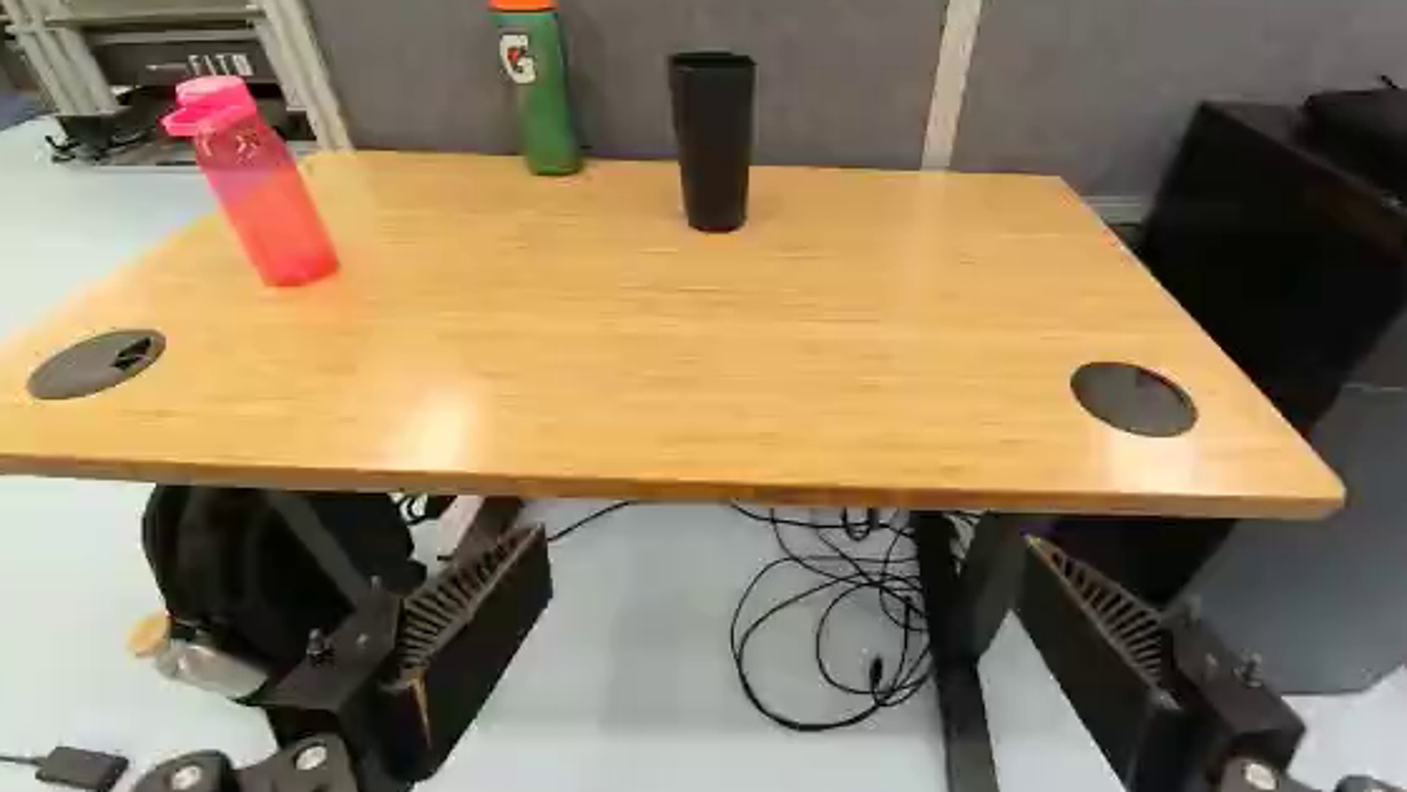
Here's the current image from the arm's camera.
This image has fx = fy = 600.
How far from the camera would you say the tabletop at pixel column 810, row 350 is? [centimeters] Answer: 51.0
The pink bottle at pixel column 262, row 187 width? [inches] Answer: 2.8
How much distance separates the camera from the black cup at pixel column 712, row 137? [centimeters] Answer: 60.7
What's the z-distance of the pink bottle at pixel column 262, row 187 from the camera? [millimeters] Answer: 501
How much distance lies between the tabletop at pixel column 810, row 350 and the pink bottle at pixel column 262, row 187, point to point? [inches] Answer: 19.1
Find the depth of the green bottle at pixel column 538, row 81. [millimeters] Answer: 718
